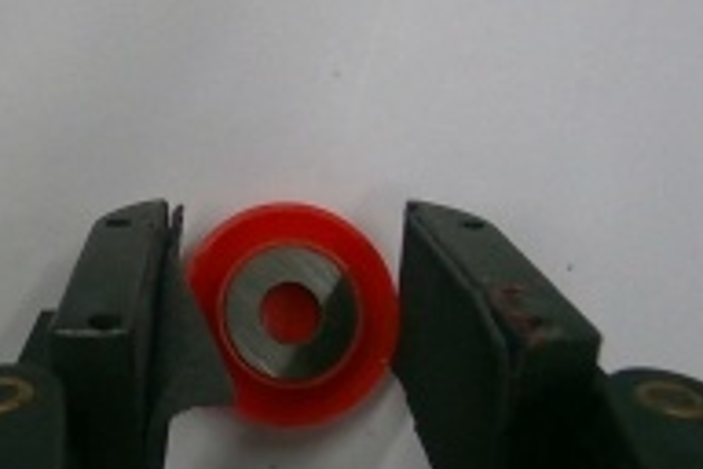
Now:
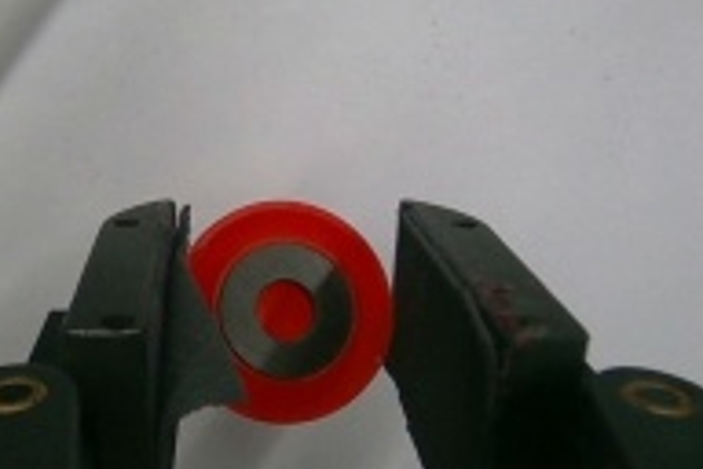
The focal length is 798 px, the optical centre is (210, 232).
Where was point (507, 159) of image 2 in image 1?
[447, 0]
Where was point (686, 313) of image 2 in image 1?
[676, 171]
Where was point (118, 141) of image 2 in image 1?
out of view
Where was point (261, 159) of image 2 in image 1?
[144, 20]
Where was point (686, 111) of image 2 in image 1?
out of view
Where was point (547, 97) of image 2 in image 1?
out of view
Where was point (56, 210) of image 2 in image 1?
out of view
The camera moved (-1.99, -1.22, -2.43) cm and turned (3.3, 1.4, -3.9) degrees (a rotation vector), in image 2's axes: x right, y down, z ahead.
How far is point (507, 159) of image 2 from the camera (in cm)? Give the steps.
Match in image 1: (447, 0)
Lens distortion: small
Without the rotation = (447, 0) rotated by (-3.3, -1.4, 3.9) degrees = (436, 66)
Parallax in y = 66 - 159 = -93 px
Pixels from centre = 66 - 232 = -166 px
Depth = (focal length · move down - pixels from centre · move ahead) / parallax = (798 · (-1.22) - (-166) · (-2.43)) / (-93) = (-973.56 - 403.38) / (-93) = -1376.94 / (-93) = 14.8 cm
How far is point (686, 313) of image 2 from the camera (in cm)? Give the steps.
Match in image 1: (676, 171)
Lens distortion: small
Without the rotation = (676, 171) rotated by (-3.3, -1.4, 3.9) degrees = (651, 248)
Parallax in y = 248 - 313 = -65 px
Pixels from centre = 248 - 232 = 16 px
Depth = (focal length · move down - pixels from centre · move ahead) / parallax = (798 · (-1.22) - 16 · (-2.43)) / (-65) = (-973.56 - (-38.88)) / (-65) = -934.68 / (-65) = 14.4 cm
